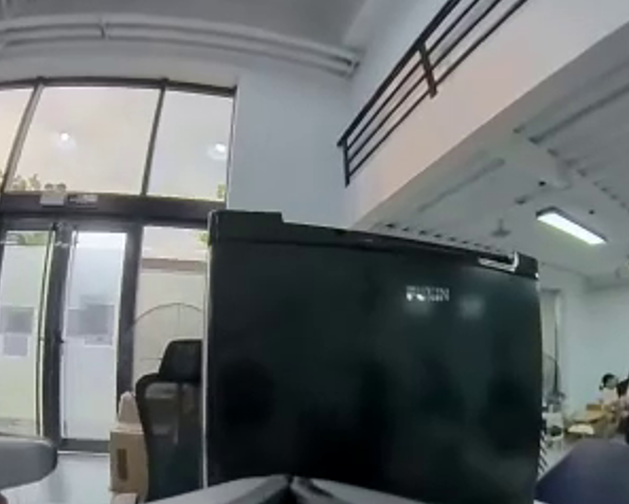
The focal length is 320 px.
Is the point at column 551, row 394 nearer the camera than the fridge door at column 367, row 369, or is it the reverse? That would be the fridge door at column 367, row 369.
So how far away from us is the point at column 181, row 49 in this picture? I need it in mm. That's 3684 millimetres.
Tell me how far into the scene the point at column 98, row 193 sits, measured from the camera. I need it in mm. 3091 millimetres.
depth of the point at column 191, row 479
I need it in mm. About 923 millimetres from the camera.
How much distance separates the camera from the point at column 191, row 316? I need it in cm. That's 312.3 centimetres.
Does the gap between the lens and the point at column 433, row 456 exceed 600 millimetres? nope
